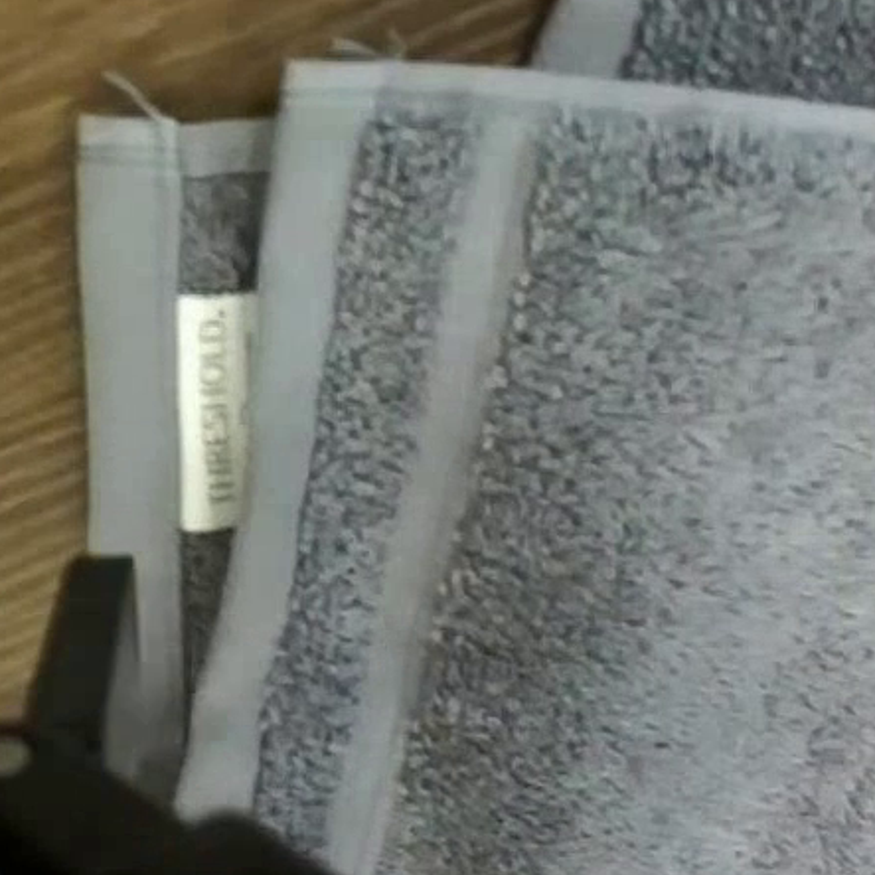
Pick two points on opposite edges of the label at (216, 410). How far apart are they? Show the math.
Physical size ≈ 4.3 cm
Opposite edges: (216, 293), (216, 534)
Size in pixels = 534 - 293 = 241 px
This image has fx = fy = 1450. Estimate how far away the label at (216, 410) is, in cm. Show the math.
Distance = focal length · physical size / size in pixels = 1450 · 4.3 / 241 = 25.9 cm
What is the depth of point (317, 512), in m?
0.253
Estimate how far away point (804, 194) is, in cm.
24.4
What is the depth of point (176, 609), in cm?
26.3
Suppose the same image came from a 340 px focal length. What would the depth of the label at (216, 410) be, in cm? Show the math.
Distance = focal length · physical size / size in pixels = 340 · 4.3 / 241 = 6.1 cm
